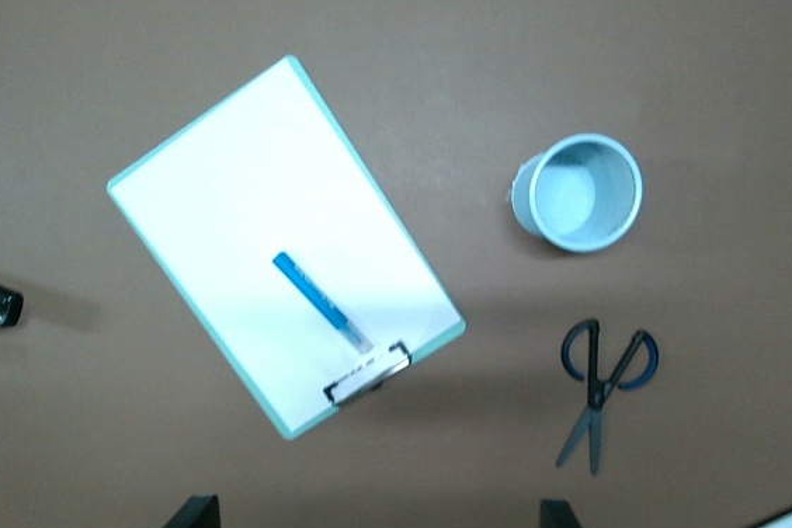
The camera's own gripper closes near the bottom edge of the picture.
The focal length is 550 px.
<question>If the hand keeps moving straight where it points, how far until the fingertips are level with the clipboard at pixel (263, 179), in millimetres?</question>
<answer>379 millimetres.</answer>
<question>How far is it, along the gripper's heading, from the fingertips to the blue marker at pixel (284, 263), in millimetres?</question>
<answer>371 millimetres.</answer>
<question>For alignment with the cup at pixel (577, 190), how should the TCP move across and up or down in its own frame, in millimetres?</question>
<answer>Right: 164 millimetres and up: 137 millimetres.</answer>
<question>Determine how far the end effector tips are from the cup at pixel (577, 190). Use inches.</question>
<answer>16.7 inches.</answer>
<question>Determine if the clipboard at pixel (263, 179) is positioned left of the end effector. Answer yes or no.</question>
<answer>Yes.</answer>
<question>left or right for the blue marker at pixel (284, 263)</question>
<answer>Left.</answer>
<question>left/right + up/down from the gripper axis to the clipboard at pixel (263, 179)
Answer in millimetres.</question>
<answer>Left: 137 millimetres and up: 149 millimetres.</answer>
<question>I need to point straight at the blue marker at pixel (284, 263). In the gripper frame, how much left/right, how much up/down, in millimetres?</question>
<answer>Left: 117 millimetres and up: 68 millimetres.</answer>
